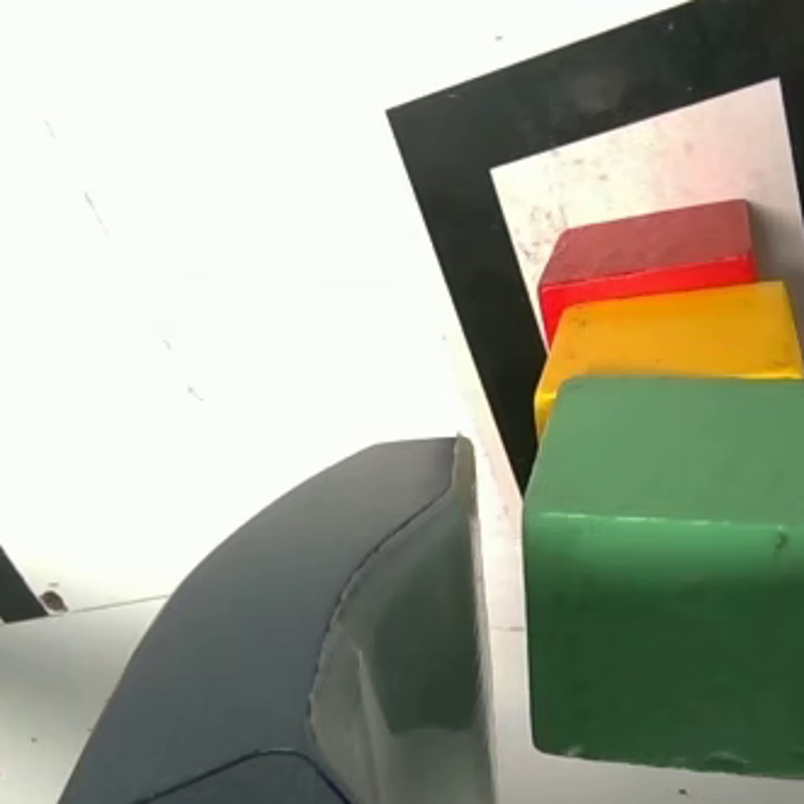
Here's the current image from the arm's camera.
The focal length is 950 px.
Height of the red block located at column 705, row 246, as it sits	1.5 inches
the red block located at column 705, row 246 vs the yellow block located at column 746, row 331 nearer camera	The yellow block
